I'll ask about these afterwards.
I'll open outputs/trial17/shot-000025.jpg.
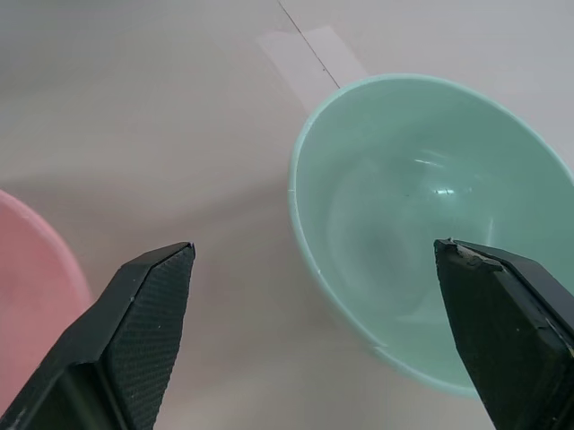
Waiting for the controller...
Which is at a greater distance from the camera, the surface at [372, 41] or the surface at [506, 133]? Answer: The surface at [372, 41], by depth.
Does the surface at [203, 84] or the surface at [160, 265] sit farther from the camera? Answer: The more distant is the surface at [203, 84].
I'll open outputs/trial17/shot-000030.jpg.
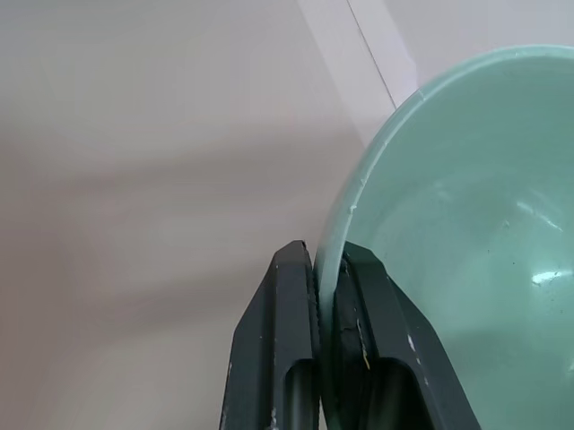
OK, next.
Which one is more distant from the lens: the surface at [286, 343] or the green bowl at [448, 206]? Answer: The green bowl at [448, 206].
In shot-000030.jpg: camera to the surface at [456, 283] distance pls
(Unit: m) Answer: 0.122 m.
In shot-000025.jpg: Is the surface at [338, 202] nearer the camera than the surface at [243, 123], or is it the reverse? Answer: The surface at [338, 202], it seems.
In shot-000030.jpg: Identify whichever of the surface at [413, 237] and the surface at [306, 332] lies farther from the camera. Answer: The surface at [413, 237].
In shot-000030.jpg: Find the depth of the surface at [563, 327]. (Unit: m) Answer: Somewhere near 0.133 m.
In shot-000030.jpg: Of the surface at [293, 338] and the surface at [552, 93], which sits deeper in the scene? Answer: The surface at [552, 93] is further away.
